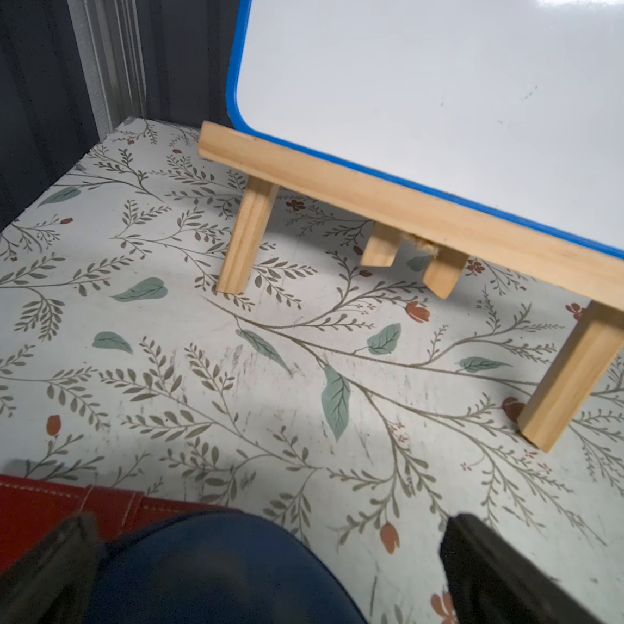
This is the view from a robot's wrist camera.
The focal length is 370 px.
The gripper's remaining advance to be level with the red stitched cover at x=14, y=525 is 0.9 inches.
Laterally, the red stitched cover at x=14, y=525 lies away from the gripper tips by 3.5 inches to the left.
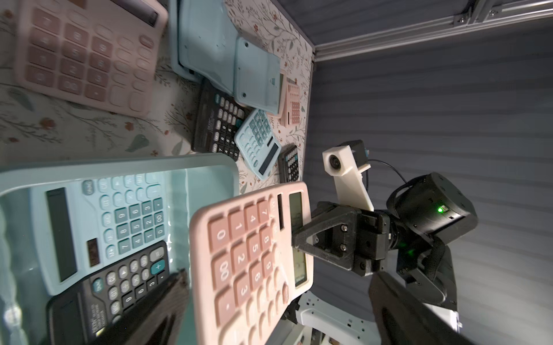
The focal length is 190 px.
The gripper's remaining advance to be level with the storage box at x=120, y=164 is 3.2 inches.
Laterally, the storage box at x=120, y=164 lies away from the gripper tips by 5.0 inches to the left.
